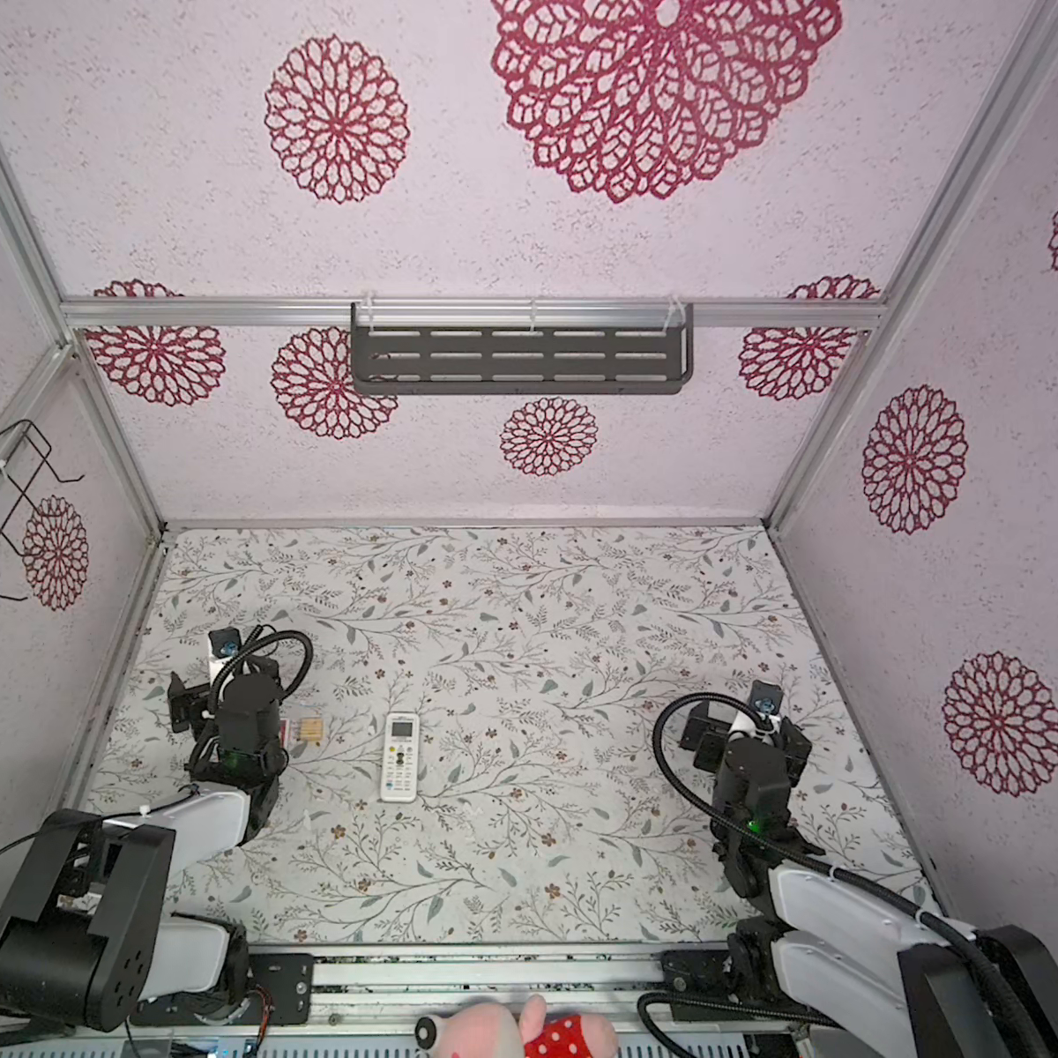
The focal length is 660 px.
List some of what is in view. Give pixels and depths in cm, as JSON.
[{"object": "pink plush toy", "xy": [479, 1029], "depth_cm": 66.8}]
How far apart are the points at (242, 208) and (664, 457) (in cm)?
78.1
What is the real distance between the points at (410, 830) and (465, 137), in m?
0.873
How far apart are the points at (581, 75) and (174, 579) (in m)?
0.942
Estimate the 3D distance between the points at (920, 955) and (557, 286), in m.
0.854
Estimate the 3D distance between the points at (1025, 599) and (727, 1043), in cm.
61.1
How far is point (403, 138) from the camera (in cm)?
79.6
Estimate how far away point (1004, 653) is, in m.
0.790
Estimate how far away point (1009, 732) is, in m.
0.782
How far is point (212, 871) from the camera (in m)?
0.840
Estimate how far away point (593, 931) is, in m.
0.795
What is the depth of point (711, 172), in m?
0.827
